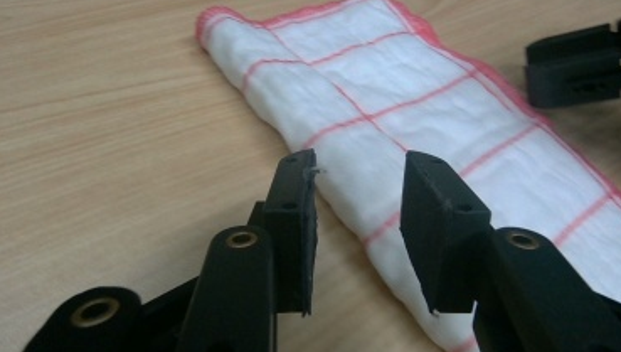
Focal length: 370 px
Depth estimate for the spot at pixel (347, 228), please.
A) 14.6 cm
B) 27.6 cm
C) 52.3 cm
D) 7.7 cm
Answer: A
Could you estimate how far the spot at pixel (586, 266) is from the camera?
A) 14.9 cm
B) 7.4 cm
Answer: A
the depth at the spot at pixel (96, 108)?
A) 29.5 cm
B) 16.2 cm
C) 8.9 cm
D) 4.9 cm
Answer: B
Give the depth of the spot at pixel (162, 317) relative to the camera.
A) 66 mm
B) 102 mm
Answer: A
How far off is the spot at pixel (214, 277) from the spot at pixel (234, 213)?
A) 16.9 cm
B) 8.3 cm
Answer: B
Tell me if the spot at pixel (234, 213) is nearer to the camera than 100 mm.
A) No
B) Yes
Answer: A
